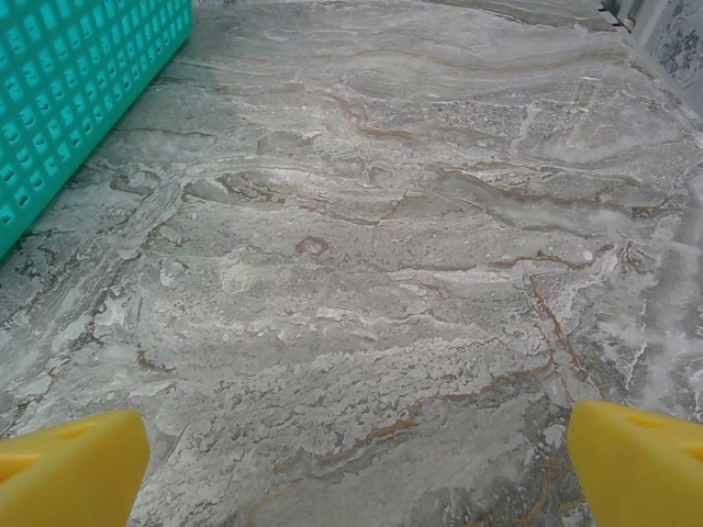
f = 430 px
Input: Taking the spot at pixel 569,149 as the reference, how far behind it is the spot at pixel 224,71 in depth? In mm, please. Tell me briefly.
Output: Around 51 mm, I think.
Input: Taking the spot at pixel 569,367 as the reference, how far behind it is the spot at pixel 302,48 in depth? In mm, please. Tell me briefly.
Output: Around 147 mm, I think.
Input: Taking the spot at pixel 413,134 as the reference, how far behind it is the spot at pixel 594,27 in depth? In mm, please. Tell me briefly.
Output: Around 81 mm, I think.
